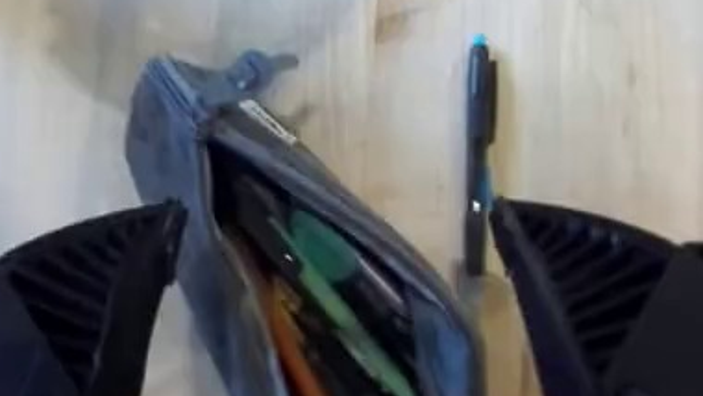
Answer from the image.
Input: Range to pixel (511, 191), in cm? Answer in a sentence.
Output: The z-distance from the camera to pixel (511, 191) is 37.5 cm.
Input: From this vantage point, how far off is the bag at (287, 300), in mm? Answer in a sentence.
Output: The distance between the lens and the bag at (287, 300) is 338 mm.
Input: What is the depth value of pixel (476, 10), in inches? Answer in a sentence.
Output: Along the camera's viewing axis, pixel (476, 10) is 15.3 in out.
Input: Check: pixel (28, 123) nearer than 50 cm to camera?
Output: yes
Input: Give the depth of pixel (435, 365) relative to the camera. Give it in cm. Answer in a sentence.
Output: The distance between the lens and pixel (435, 365) is 30.8 cm.
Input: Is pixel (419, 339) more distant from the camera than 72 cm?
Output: no
